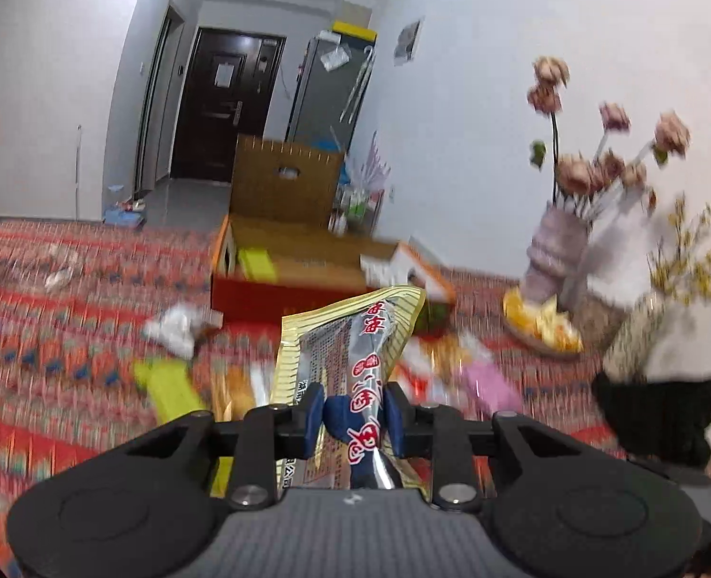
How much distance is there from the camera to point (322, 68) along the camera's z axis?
2.513 m

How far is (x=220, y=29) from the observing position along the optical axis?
3.306m

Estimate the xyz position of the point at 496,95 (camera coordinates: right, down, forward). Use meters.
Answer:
(0.523, -0.726, 1.110)

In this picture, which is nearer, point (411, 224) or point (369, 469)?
point (369, 469)

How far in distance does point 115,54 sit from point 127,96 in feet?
1.577

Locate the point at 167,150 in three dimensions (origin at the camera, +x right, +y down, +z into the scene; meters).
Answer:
(-2.330, -1.742, 3.743)

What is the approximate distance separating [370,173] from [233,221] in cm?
191.8

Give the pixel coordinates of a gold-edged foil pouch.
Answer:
(353, 363)

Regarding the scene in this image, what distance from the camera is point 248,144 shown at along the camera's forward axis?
110.8 centimetres

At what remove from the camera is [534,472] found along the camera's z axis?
0.196 ft

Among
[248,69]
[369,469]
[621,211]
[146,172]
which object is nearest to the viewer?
[369,469]

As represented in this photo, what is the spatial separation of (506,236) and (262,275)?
84.8 cm

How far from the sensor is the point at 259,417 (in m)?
0.095

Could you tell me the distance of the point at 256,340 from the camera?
0.387 metres

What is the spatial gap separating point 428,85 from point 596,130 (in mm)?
1170

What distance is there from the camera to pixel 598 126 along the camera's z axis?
69.2cm

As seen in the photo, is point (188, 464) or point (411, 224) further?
point (411, 224)

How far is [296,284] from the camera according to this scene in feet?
1.300
